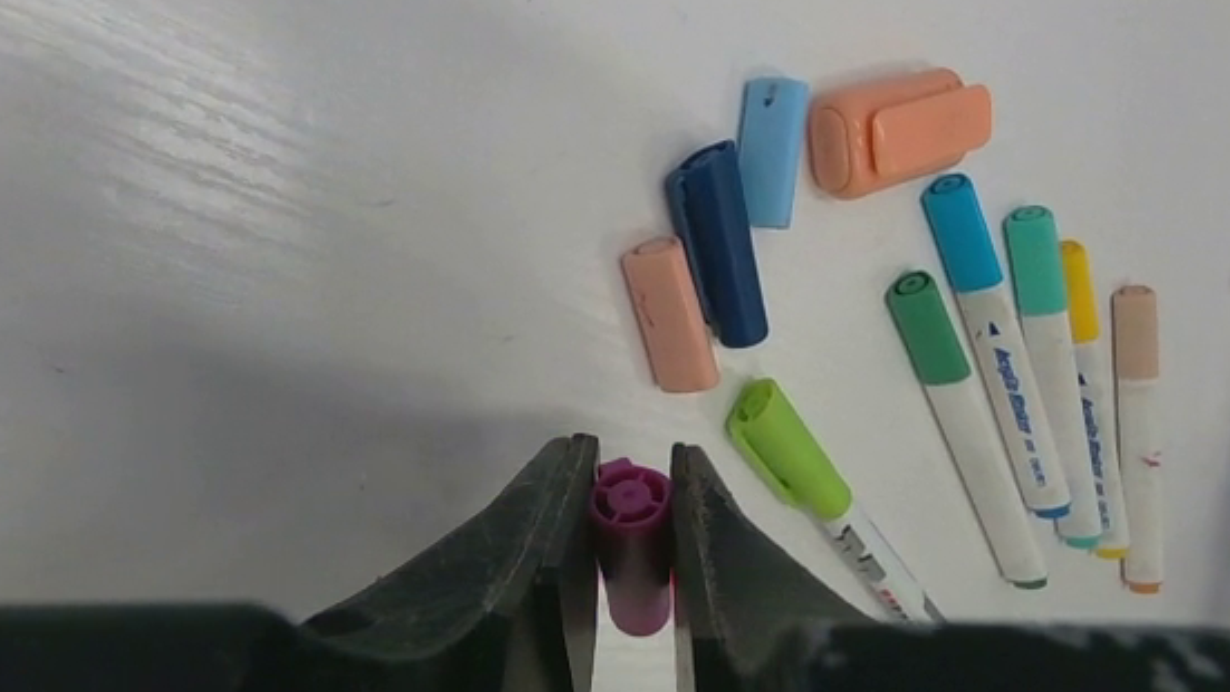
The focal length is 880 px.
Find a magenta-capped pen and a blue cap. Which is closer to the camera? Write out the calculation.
Magenta-capped pen: pixel (630, 496), depth ≈ 12.8 cm
Blue cap: pixel (777, 101), depth ≈ 17.6 cm
Comparison: 12.8 < 17.6
Closer: magenta-capped pen
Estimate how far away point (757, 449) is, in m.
0.20
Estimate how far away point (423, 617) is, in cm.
7.4
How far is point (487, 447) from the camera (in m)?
0.16
